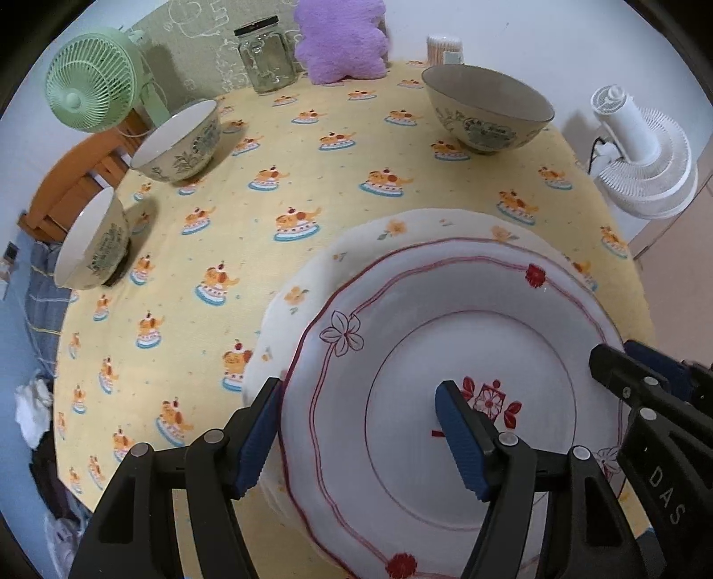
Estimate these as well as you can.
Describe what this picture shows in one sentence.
Black robot gripper fingers are over stacked white plates with red and floral designs on a yellow patterned tablecloth, with three bowls, a glass jar, a purple fuzzy object and two fans around them.

Less than 22 centimetres from the camera: is that where the point at x=358, y=499 is? Reply YES or NO.
YES

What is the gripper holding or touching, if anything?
It appears to be gripping or touching the white plate with the red trim.

When you look at this photo, can you tell me which of the two, the point at x=444, y=203 or the point at x=405, y=232, is positioned farther away from the camera that took it?
the point at x=444, y=203

